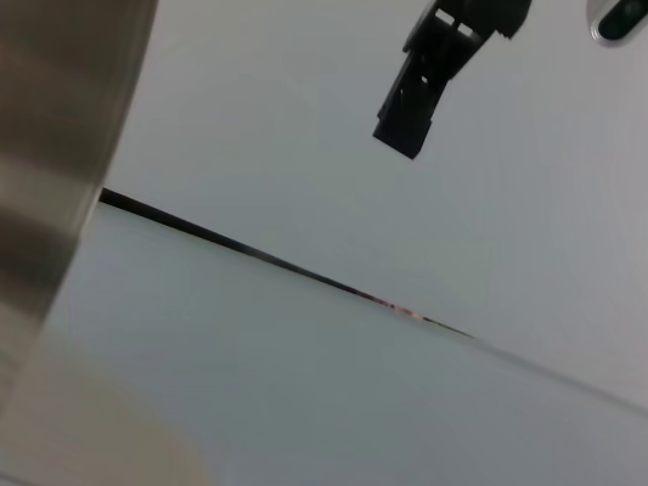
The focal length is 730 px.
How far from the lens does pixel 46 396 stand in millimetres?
595

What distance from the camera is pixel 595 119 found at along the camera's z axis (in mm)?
784

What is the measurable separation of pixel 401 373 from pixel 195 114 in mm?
365

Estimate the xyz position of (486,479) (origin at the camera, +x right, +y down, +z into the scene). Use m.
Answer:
(0.157, 0.228, 0.712)

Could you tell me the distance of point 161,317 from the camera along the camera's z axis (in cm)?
73.8

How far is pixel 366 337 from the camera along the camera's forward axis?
2.785 feet

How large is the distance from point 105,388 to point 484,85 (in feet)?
1.574

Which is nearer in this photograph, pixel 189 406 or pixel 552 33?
pixel 189 406

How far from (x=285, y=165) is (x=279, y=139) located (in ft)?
0.104

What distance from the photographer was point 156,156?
2.746 feet

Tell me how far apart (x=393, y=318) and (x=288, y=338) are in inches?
6.60

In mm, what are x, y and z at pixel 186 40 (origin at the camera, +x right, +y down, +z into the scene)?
(-144, -212, 777)

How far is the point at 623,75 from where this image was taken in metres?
0.763

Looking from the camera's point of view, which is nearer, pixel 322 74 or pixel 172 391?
pixel 172 391

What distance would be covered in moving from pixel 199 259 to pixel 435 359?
0.984 feet

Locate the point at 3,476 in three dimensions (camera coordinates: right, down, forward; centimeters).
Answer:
(-22.4, 16.4, 51.9)

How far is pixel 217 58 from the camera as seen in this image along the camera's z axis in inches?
30.82

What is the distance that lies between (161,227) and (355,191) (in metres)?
0.239

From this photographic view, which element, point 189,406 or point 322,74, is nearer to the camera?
point 189,406

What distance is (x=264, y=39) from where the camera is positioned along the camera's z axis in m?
0.770

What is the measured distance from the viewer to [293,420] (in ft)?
2.228
